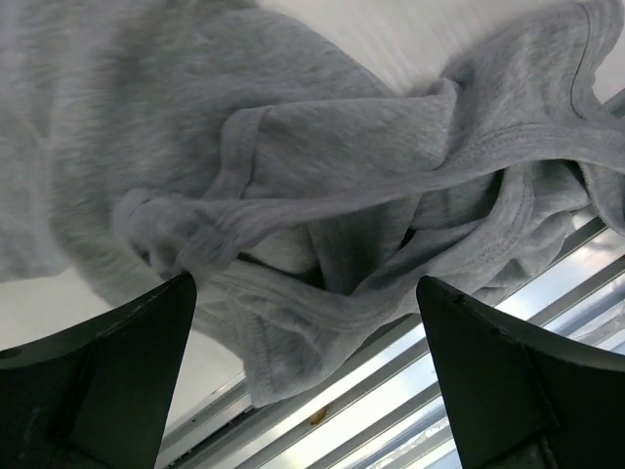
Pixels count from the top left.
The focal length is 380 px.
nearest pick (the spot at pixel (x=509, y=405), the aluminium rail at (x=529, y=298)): The spot at pixel (x=509, y=405).
